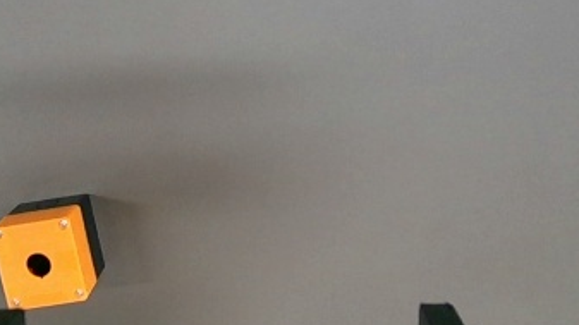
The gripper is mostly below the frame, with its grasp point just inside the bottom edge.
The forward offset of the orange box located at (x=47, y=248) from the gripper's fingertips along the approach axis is 39 cm.
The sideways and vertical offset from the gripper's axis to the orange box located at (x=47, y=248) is 17 cm to the left and 13 cm down.
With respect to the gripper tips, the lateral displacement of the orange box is 17 cm to the left.
